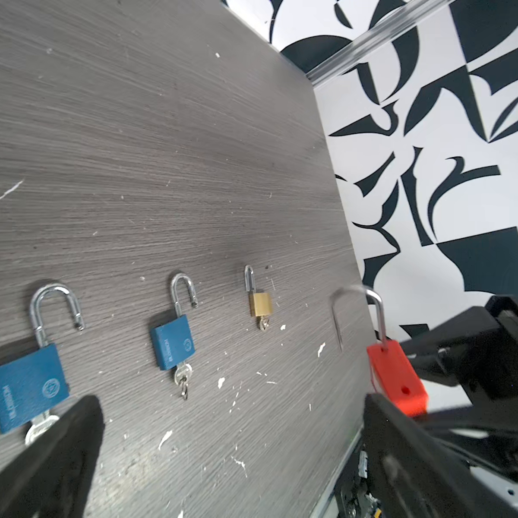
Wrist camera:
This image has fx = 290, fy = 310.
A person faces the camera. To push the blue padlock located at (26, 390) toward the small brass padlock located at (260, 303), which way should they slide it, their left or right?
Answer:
left
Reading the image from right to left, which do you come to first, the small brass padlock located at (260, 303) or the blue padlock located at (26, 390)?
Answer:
the small brass padlock
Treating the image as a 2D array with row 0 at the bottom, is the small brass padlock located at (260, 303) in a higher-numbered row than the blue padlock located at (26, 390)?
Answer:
yes
